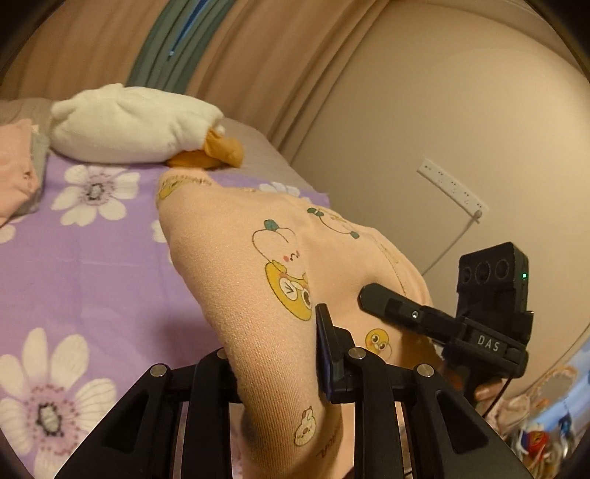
How far would I have to move to get from the spot at pixel (233, 94) to the point @ (132, 129) in a straight line? Measure in centimeters. Reply in plain English.
Answer: Straight line: 94.5 cm.
Seen from the camera, which is farther off, the spot at pixel (311, 97) or the spot at pixel (233, 94)? Reply in plain English.
Answer: The spot at pixel (311, 97) is the more distant one.
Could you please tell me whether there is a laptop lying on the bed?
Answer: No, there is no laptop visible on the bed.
How far into the scene is the point @ (132, 129), counting from the camera? Measure in centimeters. Reply in plain English.
Answer: It's 37.5 cm away.
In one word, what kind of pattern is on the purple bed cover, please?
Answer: Floral
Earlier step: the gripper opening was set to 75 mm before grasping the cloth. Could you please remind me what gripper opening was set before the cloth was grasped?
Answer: The gripper opening was set to 75 mm.
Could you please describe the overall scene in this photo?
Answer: A black gripper is holding up a peach-coloured cloth printed with cartoon characters in what looks like a bedroom. Behind it is a bed with a purple floral cover and a bundled white fabric item on top, with curtains beyond. On the right, there is a plain wall with a white power strip and another black device.
